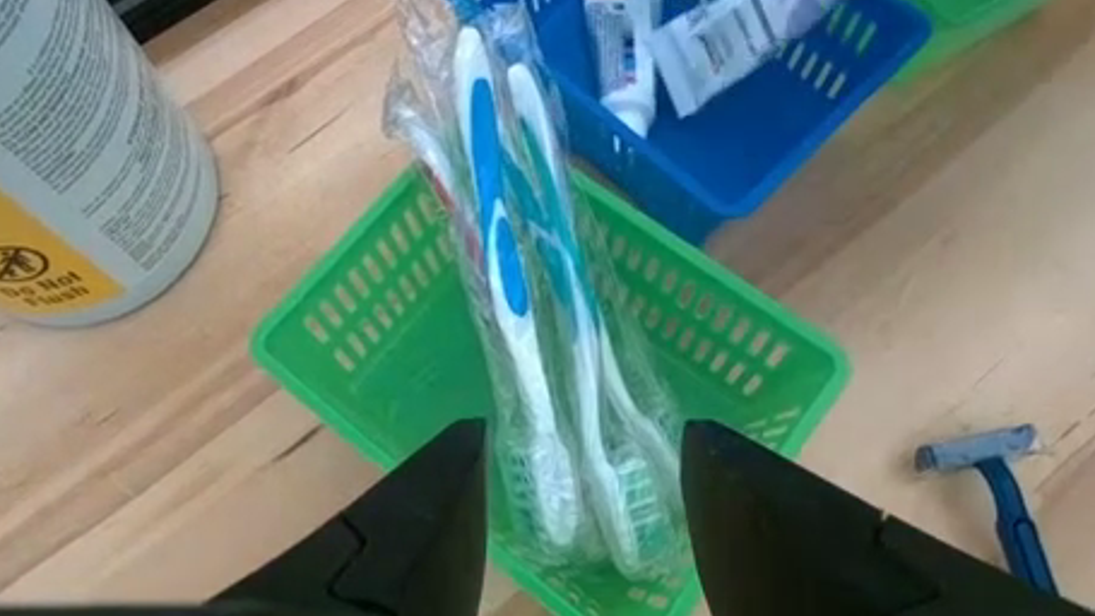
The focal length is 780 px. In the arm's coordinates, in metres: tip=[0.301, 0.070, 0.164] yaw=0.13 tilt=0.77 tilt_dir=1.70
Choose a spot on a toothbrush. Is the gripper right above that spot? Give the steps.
Toothbrush: at (542, 475)
Where the gripper would land: (554, 572)
Gap right in the image: about -0.003 m
Gap up in the image: about 0.028 m
Image right, in the arm's axes = (cos(yaw), sin(yaw)) = (cos(0.13), sin(0.13)) = (0.992, 0.130)
Image up, in the arm's axes = (-sin(yaw), cos(yaw)) = (-0.130, 0.992)
Move = gap right * image right + gap up * image up = -0.003 * (0.992, 0.130) + 0.028 * (-0.130, 0.992) = (-0.007, 0.027) m
Target = tip + move = (0.301, 0.070) + (-0.007, 0.027) = (0.294, 0.097) m
Distance to move = sqrt((-0.007)^2 + 0.027^2) = 0.028 m
Lined up (within 0.02 m)? 0.028 >= 0.02, so no
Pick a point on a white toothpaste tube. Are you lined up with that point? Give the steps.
White toothpaste tube: at (622, 3)
Where the gripper would land: (554, 572)
Gap right in the image: about 0.034 m
Gap up in the image: about 0.240 m
Image right, in the arm's axes = (cos(yaw), sin(yaw)) = (cos(0.13), sin(0.13)) = (0.992, 0.130)
Image up, in the arm's axes = (-sin(yaw), cos(yaw)) = (-0.130, 0.992)
Move = gap right * image right + gap up * image up = 0.034 * (0.992, 0.130) + 0.240 * (-0.130, 0.992) = (0.003, 0.242) m
Target = tip + move = (0.301, 0.070) + (0.003, 0.242) = (0.304, 0.312) m
Distance to move = sqrt(0.003^2 + 0.242^2) = 0.242 m
Lined up (within 0.02 m)? 0.242 >= 0.02, so no
